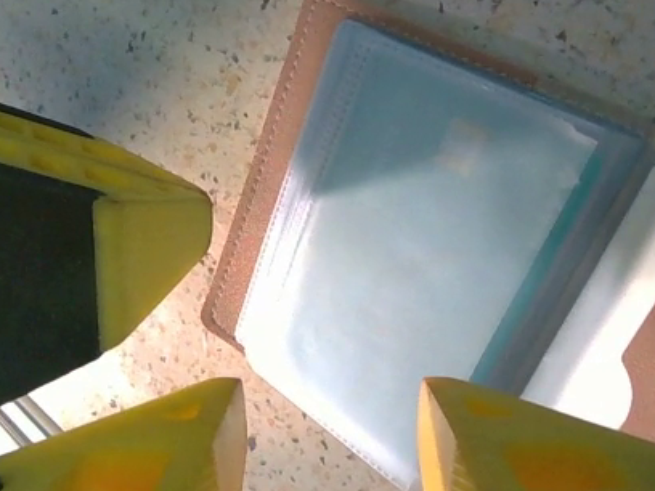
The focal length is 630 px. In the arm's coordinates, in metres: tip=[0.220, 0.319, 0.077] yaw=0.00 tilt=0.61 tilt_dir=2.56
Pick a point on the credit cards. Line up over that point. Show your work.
Credit cards: at (557, 267)
Going straight down, the gripper lands at: (451, 304)
Gap right in the image: about 0.021 m
Gap up in the image: about 0.011 m
Image right, in the arm's axes = (cos(yaw), sin(yaw)) = (cos(0.00), sin(0.00)) = (1.000, 0.000)
Image up, in the arm's axes = (-sin(yaw), cos(yaw)) = (0.000, 1.000)
Move = gap right * image right + gap up * image up = 0.021 * (1.000, 0.000) + 0.011 * (0.000, 1.000) = (0.021, 0.011) m
New position = tip + move = (0.220, 0.319) + (0.021, 0.011) = (0.241, 0.330) m
Length of the move = sqrt(0.021^2 + 0.011^2) = 0.024 m
Already lined up (within 0.02 m)? 0.024 >= 0.02, so no
